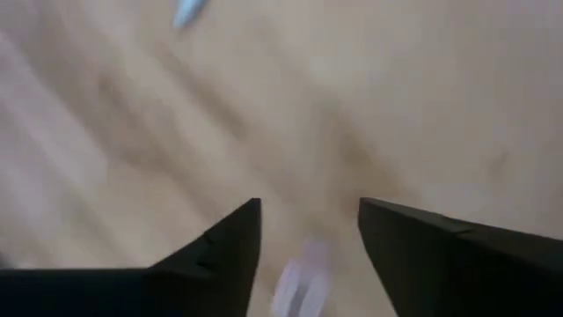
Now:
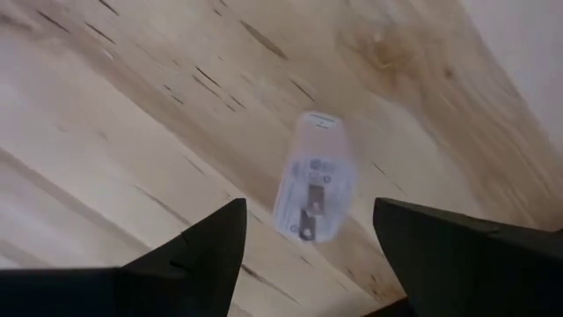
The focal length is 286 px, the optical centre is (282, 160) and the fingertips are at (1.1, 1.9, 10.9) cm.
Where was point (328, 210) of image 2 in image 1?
[310, 304]
